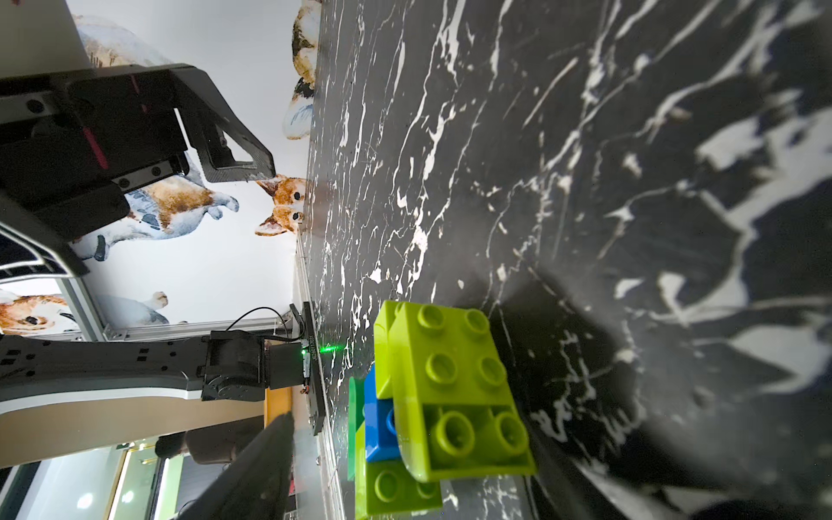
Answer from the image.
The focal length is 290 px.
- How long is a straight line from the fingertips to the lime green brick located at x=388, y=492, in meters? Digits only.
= 0.025
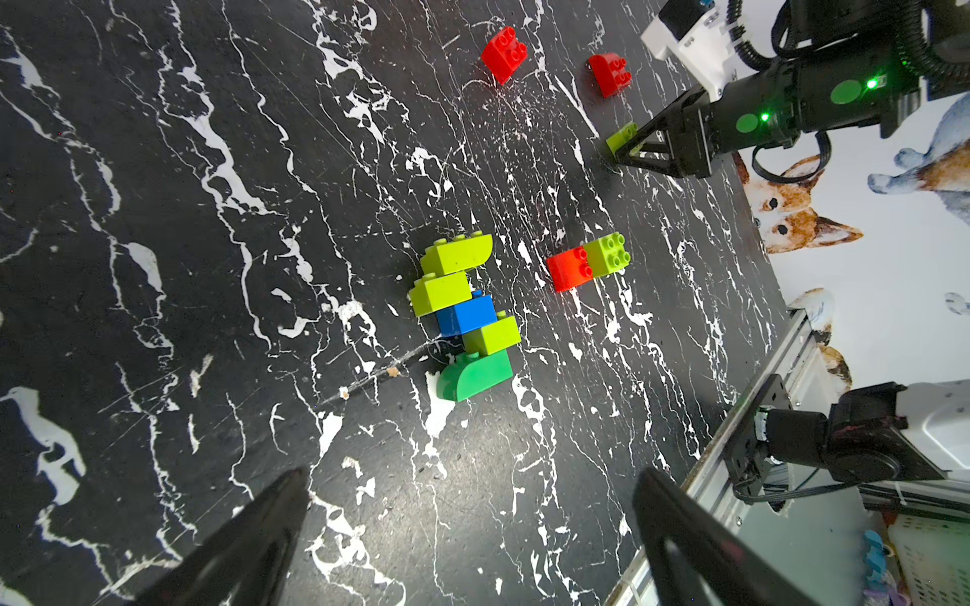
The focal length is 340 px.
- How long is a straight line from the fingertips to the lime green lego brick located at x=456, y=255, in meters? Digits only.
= 0.155
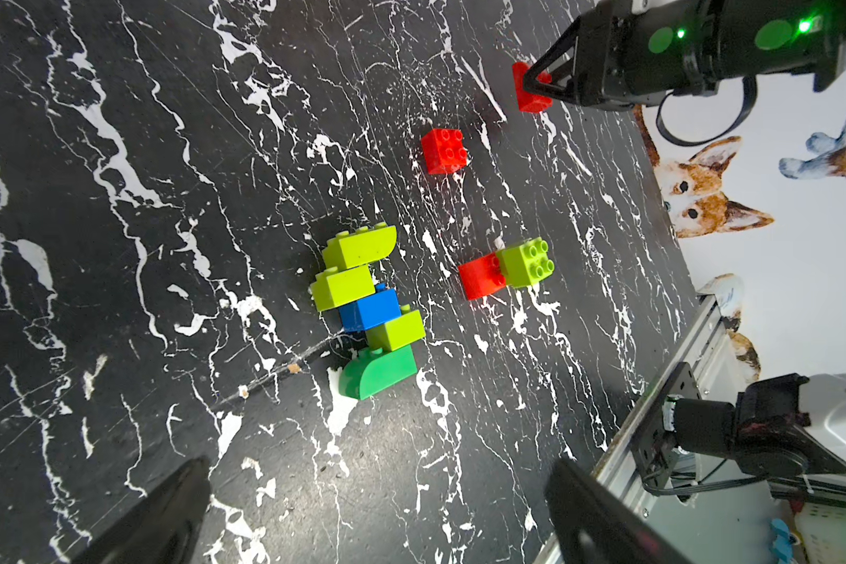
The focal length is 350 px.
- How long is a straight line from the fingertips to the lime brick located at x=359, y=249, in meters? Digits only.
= 0.153
